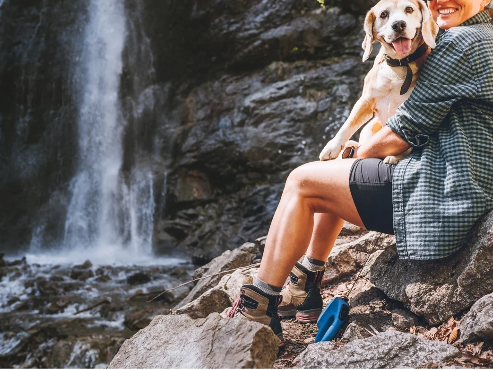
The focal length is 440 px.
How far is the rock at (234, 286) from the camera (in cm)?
316.0
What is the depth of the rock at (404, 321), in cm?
224.4
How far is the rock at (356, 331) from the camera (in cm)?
203.5
